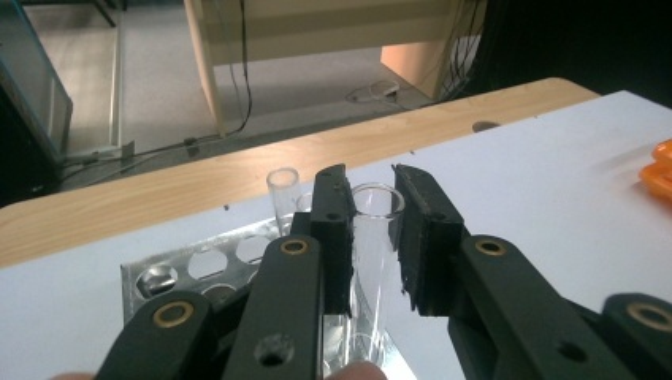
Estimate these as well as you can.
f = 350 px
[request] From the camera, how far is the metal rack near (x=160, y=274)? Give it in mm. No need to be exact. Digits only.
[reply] 164
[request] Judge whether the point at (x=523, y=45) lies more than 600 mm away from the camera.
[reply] yes
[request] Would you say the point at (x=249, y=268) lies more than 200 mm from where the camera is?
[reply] no
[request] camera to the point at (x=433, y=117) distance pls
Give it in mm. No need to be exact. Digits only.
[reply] 472
